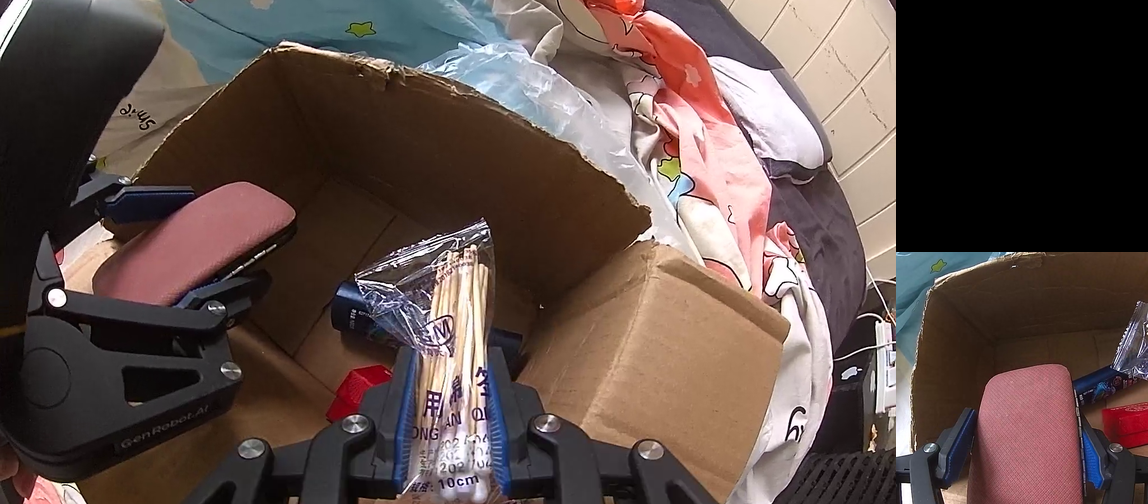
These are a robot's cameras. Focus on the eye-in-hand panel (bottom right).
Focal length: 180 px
Given 9 cm, is pixel column 957, row 286 nearer the camera than that? True or false? False.
closer to camera: pixel column 1078, row 334 or the pink fabric-covered case at pixel column 1029, row 447? Answer in a sentence. That's the pink fabric-covered case at pixel column 1029, row 447.
How far back from the lens is the open cardboard box at pixel column 1059, row 280? Answer in a sentence. It's roughly 14.3 cm from the lens.
How long would a straight line from pixel column 1129, row 442 to the dark blue carton at pixel column 1101, row 388 be? Tell me briefly. roughly 7.3 cm
Find the depth of the dark blue carton at pixel column 1101, row 388. Tell me briefly. 20.0 cm, roughly.
Is pixel column 1059, row 452 set back farther from the camera than the small red box at pixel column 1138, row 423? True or false? False.
